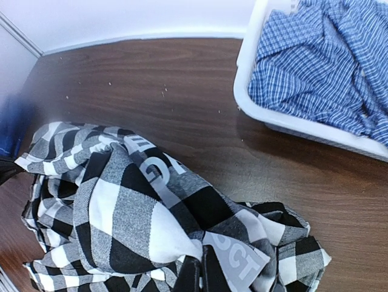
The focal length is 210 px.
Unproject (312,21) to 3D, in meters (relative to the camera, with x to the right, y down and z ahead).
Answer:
(0.149, -0.159, 0.204)

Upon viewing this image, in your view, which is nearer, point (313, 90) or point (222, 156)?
point (313, 90)

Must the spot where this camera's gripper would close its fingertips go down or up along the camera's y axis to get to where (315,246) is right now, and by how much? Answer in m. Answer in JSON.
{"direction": "down", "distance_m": 0.069}

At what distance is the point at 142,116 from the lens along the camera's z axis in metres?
0.353

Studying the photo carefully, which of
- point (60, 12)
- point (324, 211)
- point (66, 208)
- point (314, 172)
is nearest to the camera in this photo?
point (324, 211)

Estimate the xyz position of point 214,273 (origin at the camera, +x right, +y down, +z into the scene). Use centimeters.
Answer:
(0.6, 4.8, 6.6)

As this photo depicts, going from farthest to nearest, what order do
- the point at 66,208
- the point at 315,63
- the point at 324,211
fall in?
1. the point at 66,208
2. the point at 324,211
3. the point at 315,63

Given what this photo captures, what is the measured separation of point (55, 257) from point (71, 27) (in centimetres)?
60.2

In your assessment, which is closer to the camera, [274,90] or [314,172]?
[274,90]

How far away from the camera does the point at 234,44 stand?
0.363 metres

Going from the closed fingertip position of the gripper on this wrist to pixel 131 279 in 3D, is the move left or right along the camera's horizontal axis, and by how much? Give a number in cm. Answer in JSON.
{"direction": "left", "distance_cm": 9.9}

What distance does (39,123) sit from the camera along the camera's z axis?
0.438 meters

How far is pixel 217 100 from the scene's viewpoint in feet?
1.078

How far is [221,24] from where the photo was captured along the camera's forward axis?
37.9 centimetres

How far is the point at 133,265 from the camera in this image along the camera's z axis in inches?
3.46

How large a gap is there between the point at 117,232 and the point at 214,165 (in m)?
0.211

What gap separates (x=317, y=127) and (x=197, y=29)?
0.350 metres

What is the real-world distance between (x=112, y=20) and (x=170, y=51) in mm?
207

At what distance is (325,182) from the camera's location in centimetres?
24.6

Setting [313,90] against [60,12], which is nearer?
[313,90]

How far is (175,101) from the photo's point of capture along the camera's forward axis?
1.136 feet

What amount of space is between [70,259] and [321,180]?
426 millimetres

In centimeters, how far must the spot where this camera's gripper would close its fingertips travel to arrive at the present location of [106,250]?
5.0

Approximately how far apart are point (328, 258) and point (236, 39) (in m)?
0.399

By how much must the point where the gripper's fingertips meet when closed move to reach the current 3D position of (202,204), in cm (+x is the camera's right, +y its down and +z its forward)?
(0.3, -0.4, 7.6)

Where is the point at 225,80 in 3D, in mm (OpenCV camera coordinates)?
(48, -109, 338)

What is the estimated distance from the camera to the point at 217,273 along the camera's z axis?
0.217ft
